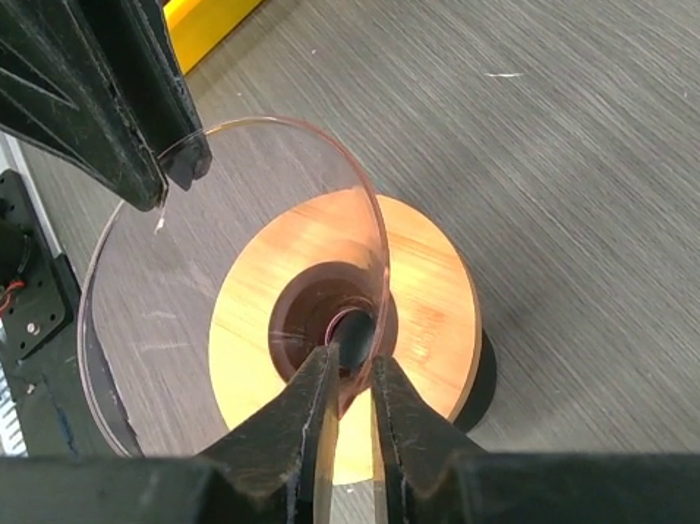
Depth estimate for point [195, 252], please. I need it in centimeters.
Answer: It's 23.0 cm away.
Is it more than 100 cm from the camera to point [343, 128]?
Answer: no
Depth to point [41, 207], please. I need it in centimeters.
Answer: Point [41, 207] sits about 56.2 cm away.
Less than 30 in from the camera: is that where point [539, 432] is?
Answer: yes
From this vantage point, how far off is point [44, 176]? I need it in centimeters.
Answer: It's 57.3 cm away.
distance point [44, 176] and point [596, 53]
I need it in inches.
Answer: That's roughly 19.8 in.
